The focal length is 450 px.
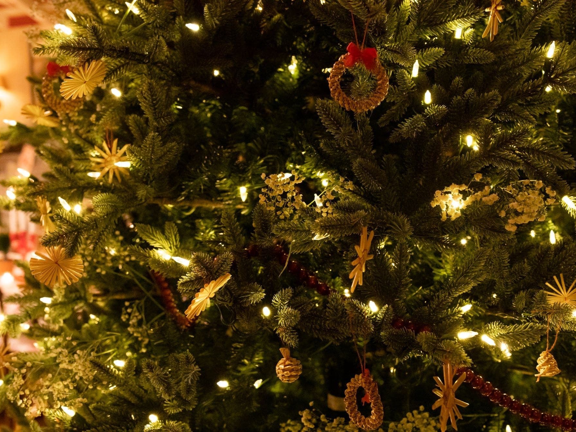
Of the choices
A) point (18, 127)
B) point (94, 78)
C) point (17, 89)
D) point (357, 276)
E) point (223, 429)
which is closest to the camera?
point (357, 276)

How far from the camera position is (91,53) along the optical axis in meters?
0.72

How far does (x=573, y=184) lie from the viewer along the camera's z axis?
2.77 feet

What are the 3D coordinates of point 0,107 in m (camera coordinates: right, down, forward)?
(-2.34, -0.89, 3.59)

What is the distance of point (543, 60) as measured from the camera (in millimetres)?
744

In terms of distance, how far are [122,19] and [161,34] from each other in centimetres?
7

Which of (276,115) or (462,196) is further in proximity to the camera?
(276,115)

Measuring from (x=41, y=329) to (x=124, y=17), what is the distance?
2.49ft

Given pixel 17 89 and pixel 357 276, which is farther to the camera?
pixel 17 89

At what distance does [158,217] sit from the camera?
1.07 meters

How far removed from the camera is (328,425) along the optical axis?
89 centimetres

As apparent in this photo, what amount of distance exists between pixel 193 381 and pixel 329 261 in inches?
13.6

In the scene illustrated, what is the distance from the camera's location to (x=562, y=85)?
734mm

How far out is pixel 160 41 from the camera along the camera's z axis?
79cm

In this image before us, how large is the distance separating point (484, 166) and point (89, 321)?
3.28 feet

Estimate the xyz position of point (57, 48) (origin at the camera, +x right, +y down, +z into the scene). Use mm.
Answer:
(-366, -266, 702)

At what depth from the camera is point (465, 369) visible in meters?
0.78

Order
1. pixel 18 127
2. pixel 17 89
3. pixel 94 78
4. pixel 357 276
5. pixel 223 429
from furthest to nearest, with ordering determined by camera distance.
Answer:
pixel 17 89, pixel 18 127, pixel 223 429, pixel 94 78, pixel 357 276

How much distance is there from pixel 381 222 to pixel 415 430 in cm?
50

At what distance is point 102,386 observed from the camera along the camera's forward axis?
95 centimetres

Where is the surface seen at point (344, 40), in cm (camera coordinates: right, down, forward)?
(9, -29, 74)

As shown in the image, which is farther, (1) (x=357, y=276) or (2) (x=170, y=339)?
(2) (x=170, y=339)

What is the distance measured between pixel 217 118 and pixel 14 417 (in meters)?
0.97
